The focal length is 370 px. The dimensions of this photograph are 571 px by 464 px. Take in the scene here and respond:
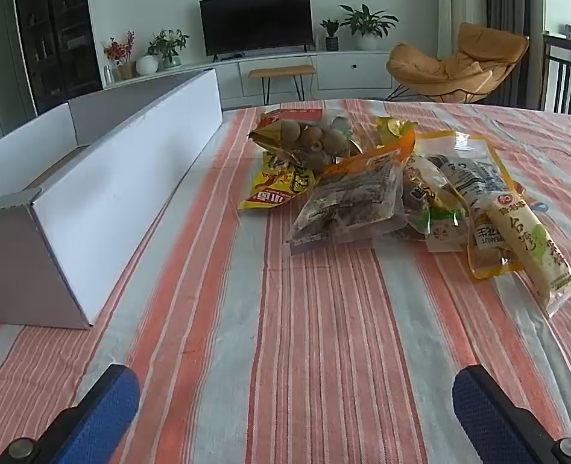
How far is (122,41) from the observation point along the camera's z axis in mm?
2655

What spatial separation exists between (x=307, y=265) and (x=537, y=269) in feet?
0.54

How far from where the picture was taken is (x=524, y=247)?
21.6 cm

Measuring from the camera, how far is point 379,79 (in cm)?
260.7

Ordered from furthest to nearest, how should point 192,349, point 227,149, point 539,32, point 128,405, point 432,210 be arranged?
point 539,32, point 227,149, point 432,210, point 192,349, point 128,405

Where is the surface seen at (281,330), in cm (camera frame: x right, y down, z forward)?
(-0.3, 5.8, 21.5)

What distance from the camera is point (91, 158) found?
0.766 feet

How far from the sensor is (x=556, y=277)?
199mm

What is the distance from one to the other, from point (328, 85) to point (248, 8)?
35.43 inches

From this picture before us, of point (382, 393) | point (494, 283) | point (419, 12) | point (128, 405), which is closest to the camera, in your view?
point (128, 405)

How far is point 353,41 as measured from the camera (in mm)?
2646

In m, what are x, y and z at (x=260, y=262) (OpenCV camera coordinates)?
(-0.018, 0.023, 0.273)

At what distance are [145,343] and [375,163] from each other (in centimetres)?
22.4

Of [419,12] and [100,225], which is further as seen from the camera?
[419,12]

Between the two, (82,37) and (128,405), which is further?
(82,37)

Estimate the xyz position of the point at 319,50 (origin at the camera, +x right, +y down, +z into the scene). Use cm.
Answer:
(25.4, -141.5, 265.3)

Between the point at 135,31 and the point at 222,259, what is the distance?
3.14 m

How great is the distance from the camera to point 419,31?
2.57 metres

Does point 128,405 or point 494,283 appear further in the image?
point 494,283

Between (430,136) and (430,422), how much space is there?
0.25m

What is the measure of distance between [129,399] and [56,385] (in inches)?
5.27

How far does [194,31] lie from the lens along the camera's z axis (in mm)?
2647

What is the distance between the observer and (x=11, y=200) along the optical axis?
0.18 meters
